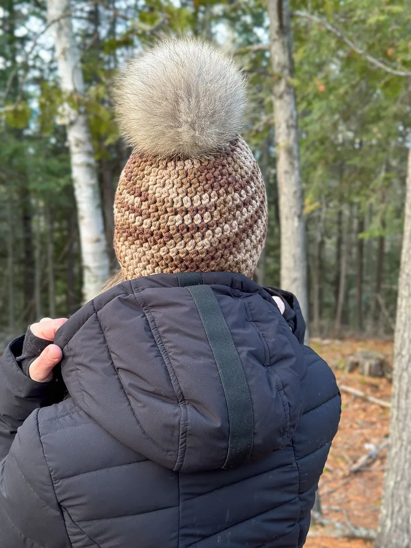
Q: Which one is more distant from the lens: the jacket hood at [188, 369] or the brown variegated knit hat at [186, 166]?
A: The brown variegated knit hat
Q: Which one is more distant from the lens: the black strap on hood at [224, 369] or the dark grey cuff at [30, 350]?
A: The dark grey cuff
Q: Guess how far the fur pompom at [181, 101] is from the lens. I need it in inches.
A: About 35.1 in
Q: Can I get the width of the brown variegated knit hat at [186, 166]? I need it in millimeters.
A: About 192 mm
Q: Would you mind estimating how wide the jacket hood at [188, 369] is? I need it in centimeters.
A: About 31.1 cm
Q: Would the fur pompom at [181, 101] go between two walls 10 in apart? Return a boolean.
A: True
